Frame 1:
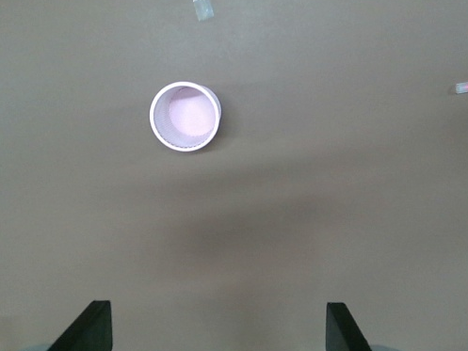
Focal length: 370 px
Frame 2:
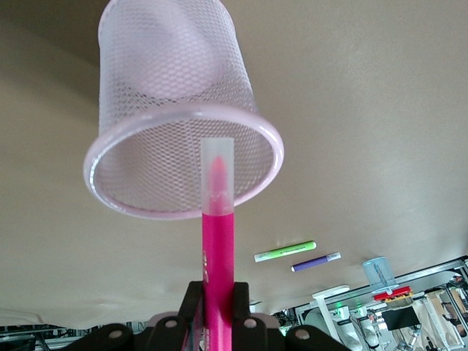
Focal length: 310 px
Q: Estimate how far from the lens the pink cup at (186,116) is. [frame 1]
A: Roughly 0.567 metres.
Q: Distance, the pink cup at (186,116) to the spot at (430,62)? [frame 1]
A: Roughly 0.382 metres.
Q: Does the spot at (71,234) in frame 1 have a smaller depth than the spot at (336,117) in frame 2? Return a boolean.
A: False
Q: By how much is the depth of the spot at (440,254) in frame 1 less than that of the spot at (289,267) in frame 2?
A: 0.192 metres.
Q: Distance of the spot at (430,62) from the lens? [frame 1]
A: Roughly 0.542 metres.
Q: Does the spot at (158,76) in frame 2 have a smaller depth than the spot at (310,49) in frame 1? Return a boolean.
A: True
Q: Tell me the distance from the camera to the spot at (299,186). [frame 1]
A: Roughly 0.596 metres.
